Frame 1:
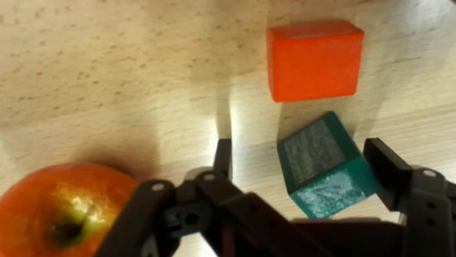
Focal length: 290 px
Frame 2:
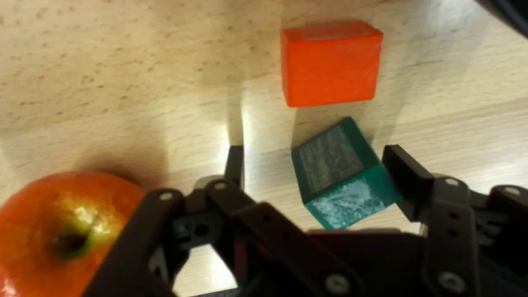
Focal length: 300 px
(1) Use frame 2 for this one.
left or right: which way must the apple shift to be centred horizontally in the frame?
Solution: right
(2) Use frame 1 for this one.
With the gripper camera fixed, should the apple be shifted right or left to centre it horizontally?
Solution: right
